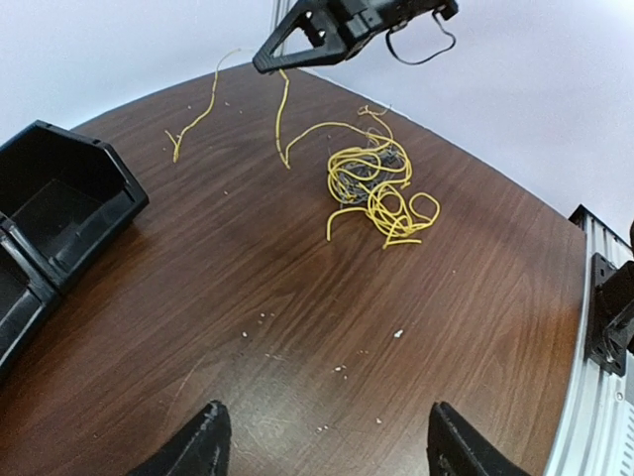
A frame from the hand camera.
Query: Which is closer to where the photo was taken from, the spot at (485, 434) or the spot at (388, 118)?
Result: The spot at (485, 434).
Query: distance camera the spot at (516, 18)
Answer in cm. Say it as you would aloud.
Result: Thirty-seven centimetres.
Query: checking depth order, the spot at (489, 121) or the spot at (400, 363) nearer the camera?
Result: The spot at (400, 363).
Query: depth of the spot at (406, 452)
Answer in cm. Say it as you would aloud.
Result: Twenty centimetres.
